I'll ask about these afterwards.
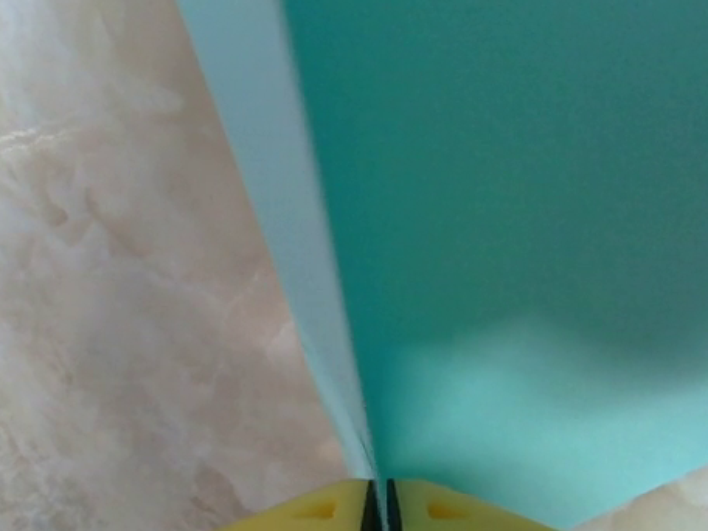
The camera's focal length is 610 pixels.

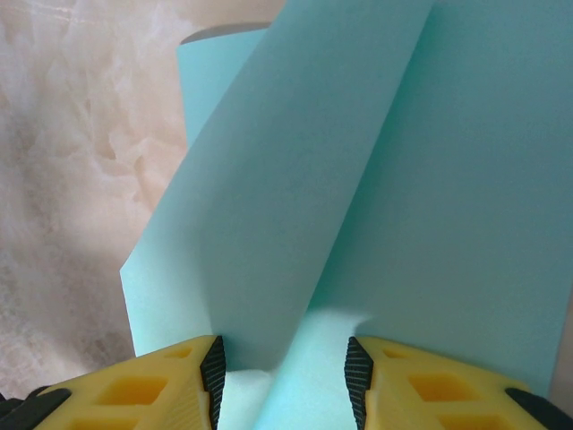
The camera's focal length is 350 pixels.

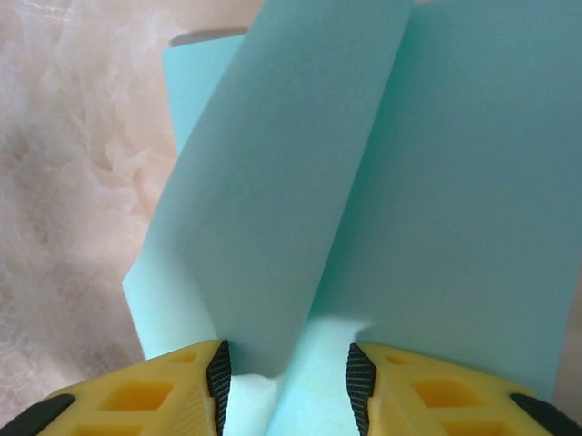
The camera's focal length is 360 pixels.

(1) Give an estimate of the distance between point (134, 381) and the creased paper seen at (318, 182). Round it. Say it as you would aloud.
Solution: six centimetres
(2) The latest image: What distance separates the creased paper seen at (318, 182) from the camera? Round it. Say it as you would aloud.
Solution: eight centimetres
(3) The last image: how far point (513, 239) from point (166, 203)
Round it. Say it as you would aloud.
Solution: eight centimetres
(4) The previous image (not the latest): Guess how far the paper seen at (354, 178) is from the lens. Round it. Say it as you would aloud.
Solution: seven centimetres
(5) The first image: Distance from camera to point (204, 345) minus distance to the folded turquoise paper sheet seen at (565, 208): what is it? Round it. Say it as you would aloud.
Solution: eight centimetres
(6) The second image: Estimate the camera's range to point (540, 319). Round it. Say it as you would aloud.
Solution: seven centimetres
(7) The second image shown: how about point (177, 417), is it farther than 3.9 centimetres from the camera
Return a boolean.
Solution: true
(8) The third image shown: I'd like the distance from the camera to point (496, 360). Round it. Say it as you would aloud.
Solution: seven centimetres
